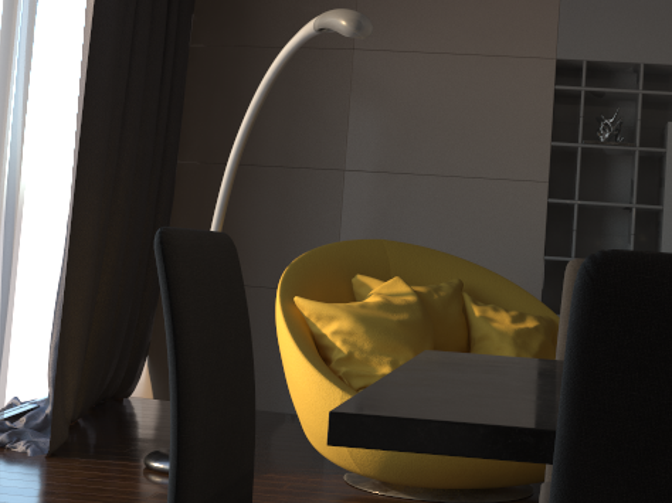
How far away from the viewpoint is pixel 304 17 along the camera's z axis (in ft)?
23.6

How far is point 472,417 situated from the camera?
4.92 feet

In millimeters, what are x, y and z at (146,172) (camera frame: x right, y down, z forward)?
(-986, -422, 6644)

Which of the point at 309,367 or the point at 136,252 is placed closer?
the point at 309,367

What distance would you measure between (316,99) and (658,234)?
2.11 metres

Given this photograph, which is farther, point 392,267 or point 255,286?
point 255,286

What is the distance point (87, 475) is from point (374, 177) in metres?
2.67

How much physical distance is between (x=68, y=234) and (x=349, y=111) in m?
2.19

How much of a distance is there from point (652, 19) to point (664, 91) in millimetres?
516

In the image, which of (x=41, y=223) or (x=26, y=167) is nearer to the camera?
(x=26, y=167)

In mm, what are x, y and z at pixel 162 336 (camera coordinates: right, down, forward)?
(-1004, 489, 7452)

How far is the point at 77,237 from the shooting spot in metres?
5.62

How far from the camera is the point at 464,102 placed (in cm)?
697

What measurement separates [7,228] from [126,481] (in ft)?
4.63

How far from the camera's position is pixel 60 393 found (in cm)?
549

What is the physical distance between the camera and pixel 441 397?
169 cm

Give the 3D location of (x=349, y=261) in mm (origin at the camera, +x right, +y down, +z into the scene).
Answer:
(64, 42, 5565)

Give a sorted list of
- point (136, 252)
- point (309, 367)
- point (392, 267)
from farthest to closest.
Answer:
point (136, 252) > point (392, 267) > point (309, 367)

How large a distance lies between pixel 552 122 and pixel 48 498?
3.57 m

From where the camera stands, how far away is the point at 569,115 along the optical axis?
7222 mm

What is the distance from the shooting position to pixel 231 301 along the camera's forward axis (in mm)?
2086

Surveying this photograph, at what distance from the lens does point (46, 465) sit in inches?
205

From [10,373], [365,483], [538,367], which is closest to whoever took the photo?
[538,367]
